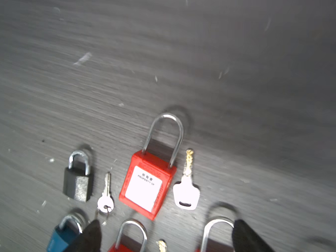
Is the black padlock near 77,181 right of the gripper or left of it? That's left.
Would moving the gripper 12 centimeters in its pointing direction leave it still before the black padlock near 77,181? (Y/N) N
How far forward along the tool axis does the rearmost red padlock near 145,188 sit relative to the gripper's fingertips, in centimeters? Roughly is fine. About 5 centimeters along the axis.
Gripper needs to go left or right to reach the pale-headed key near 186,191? Right, as far as I can tell.
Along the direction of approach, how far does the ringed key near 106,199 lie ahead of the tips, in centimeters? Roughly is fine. 7 centimeters more.
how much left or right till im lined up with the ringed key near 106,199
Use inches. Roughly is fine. It comes to 3 inches to the left.
